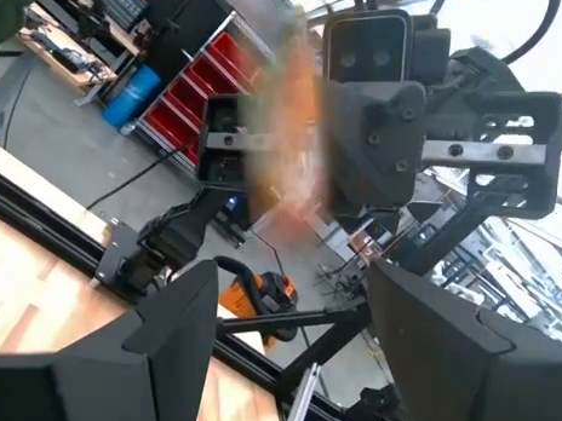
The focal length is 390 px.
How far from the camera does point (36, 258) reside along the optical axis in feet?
1.769

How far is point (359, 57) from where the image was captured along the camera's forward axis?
230 millimetres

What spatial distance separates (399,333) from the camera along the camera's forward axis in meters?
0.089

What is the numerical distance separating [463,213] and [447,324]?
2.272 feet

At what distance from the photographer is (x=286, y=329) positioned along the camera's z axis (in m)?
0.706

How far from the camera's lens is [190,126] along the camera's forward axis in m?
4.301

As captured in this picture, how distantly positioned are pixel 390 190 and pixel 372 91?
49 mm

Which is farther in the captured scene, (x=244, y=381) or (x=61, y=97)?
(x=61, y=97)

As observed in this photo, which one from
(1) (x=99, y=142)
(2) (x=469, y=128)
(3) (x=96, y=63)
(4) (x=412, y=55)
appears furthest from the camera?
(1) (x=99, y=142)

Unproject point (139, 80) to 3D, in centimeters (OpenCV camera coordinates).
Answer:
(-148.5, -136.7, 403.5)

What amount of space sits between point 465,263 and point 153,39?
176.79 inches

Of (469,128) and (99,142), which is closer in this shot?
(469,128)

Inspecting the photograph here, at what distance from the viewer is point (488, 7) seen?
11.275ft

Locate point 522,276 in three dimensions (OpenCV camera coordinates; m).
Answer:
(2.642, 0.725, 4.410)

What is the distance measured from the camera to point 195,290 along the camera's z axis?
3.25 inches

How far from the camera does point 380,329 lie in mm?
98

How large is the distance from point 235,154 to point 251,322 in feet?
1.683
